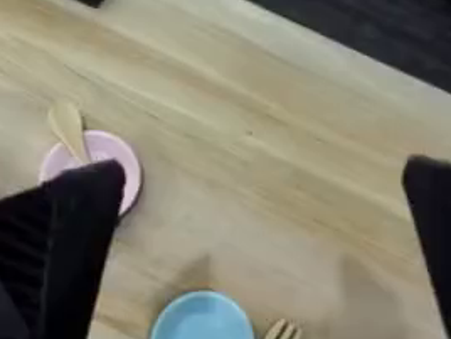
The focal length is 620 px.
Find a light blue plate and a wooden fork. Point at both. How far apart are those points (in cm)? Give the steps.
Light blue plate: pixel (202, 328), depth ≈ 47.7 cm
Wooden fork: pixel (280, 331), depth ≈ 48.8 cm
Offset in the image plane ≈ 6.1 cm
Depth offset = 48.8 - 47.7 = 1.1 cm
Straight-line distance = √(offset in the image plane² + depth offset²) = √(6.1² + 1.1²) = 6.2 cm
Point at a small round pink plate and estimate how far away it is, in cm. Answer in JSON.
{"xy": [105, 139], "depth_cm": 51.2}
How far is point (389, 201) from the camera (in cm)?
54.5
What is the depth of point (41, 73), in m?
0.535
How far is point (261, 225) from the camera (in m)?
0.519
